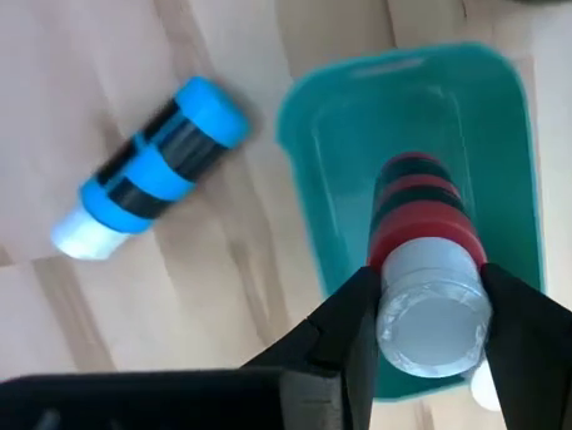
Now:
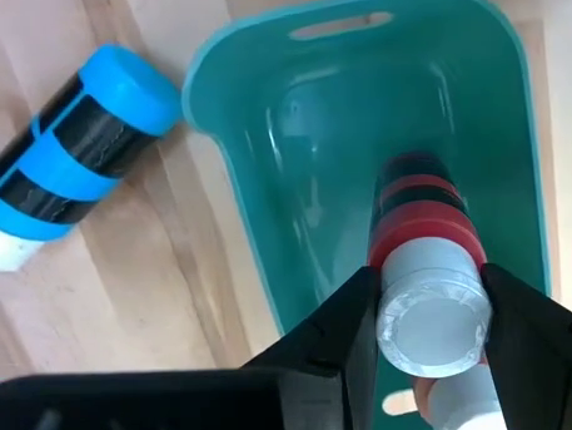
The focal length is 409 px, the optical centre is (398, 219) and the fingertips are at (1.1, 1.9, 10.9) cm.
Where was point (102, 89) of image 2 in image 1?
[195, 111]
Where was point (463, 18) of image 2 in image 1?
[476, 63]
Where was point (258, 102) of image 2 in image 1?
[311, 121]
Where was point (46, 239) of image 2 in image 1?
[134, 232]
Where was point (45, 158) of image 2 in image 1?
[147, 165]
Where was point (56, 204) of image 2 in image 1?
[149, 203]
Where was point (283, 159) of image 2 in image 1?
[323, 164]
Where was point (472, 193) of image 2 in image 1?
[477, 194]
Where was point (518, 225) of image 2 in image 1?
[519, 220]
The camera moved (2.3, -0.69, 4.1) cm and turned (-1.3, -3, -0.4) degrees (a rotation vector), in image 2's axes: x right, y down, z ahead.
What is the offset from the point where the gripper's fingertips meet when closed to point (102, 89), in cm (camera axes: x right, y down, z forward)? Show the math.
In image 1: (195, 111)
Lens distortion: small
With the camera's turn undone = (195, 111) rotated by (1.3, 3, 0.4) degrees = (221, 102)
Disparity in x = 221 - 102 = 119 px
Pixels from centre = 221 - 398 = -177 px
Depth = (focal length · move right - pixels from centre · move ahead) / disparity = (409 · 2.3 - (-177) · 4.1) / 119 = (940.7 - (-725.7)) / 119 = 1666.4 / 119 = 14.0 cm
Right of the camera ≈ -10.3 cm
Down from the camera ≈ -4.5 cm
From the fingertips = (right, down, depth) - fingertips = (-10.3, -4.5, 14.0) - (1.1, 1.9, 10.9) = (-11.4, -6.4, 3.1) cm
Would the fingertips close on that exact spot? no
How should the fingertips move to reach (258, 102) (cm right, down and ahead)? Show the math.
In image 1: (311, 121)
Lens distortion: small
With the camera's turn undone = (311, 121) rotated by (1.3, 3, 0.4) degrees = (333, 112)
Disparity in x = 333 - 258 = 75 px
Pixels from centre = 333 - 398 = -65 px
Depth = (focal length · move right - pixels from centre · move ahead) / disparity = (409 · 2.3 - (-65) · 4.1) / 75 = (940.7 - (-266.5)) / 75 = 1207.2 / 75 = 16.1 cm
Right of the camera = (x - centre x) · depth / focal length = (258 - 398) · 16.1 / 409 = -5.5 cm
Down from the camera = (y - centre y) · depth / focal length = (102 - 219) · 16.1 / 409 = -4.6 cm
From the fingertips = (right, down, depth) - fingertips = (-5.5, -4.6, 16.1) - (1.1, 1.9, 10.9) = (-6.6, -6.5, 5.2) cm
Would the fingertips close on that exact spot? no
